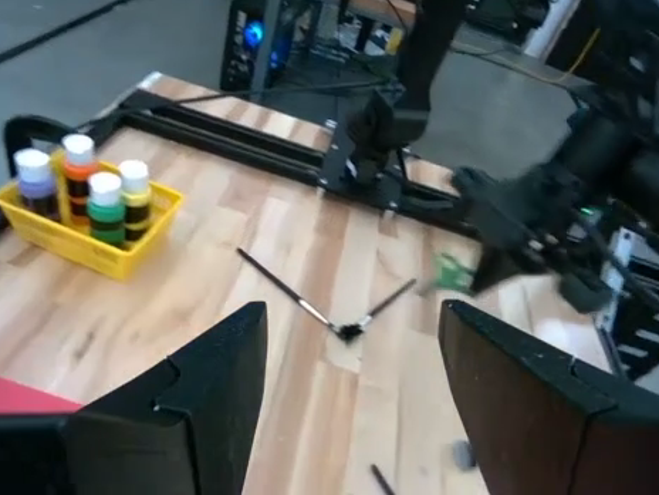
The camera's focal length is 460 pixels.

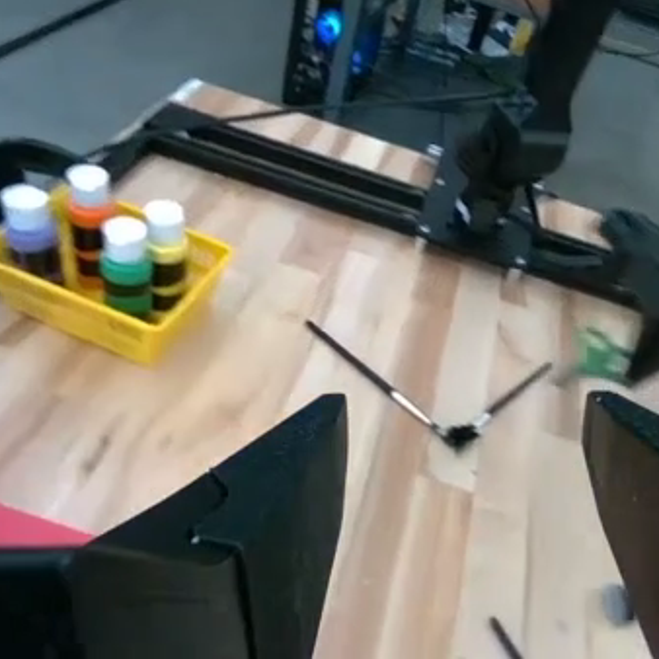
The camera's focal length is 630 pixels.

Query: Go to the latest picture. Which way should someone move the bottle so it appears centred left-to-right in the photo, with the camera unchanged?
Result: Right
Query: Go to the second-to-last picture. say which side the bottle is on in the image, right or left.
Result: Left
